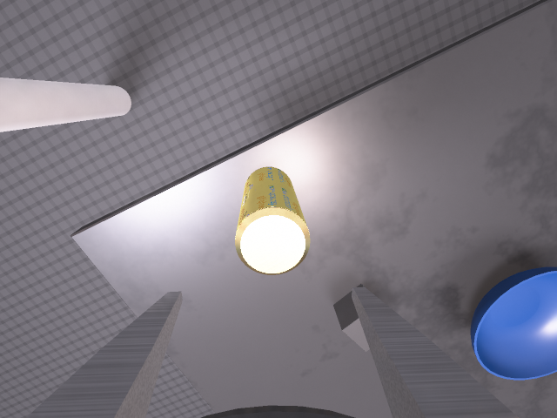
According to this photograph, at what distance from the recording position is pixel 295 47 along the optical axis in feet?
3.071

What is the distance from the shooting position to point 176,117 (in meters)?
0.989

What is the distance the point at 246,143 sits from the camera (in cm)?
103.1

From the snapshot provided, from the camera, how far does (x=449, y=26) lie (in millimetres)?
939

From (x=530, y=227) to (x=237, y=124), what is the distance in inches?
32.97

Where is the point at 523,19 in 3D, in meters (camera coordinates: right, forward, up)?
(0.235, 0.288, 0.181)

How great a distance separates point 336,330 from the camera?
40.8 centimetres

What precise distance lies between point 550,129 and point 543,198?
0.081 metres

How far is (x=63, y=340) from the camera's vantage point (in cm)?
127.6

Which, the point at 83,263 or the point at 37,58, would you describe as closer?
the point at 37,58

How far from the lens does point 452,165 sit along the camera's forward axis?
335mm

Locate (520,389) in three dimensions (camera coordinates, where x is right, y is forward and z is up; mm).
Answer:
(378, 469, -282)

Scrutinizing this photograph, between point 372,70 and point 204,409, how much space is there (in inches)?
64.95

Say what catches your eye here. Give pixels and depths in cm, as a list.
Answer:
- bowl (518, 326): 41.8 cm
- can (271, 224): 20.2 cm

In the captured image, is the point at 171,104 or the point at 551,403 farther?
the point at 171,104

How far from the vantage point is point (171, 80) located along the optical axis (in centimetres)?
95.0

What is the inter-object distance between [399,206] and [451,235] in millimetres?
80

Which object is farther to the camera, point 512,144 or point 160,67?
point 160,67
